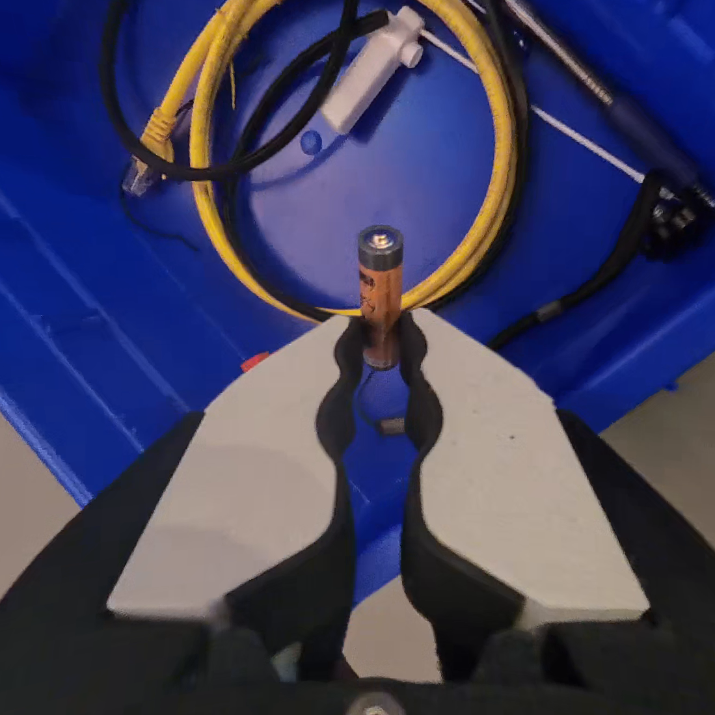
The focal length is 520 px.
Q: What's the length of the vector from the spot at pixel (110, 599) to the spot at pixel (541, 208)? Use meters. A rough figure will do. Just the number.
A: 0.18
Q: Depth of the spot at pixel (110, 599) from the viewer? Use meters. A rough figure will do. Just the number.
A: 0.06
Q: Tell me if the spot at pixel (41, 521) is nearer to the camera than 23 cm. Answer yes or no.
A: no
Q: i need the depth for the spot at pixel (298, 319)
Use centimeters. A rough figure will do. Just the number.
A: 24
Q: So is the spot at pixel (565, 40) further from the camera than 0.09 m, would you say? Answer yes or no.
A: yes
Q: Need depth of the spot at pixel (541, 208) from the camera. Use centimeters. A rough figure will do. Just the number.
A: 19
